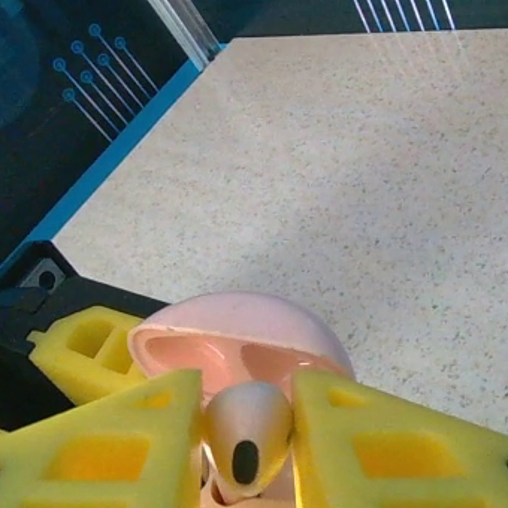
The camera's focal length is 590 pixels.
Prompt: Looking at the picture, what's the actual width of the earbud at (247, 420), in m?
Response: ~0.012 metres

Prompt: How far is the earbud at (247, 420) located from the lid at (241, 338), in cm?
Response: ~2.5 centimetres

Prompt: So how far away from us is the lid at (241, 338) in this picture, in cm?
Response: ~10.3 centimetres

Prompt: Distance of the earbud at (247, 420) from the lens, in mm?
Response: ~79 millimetres

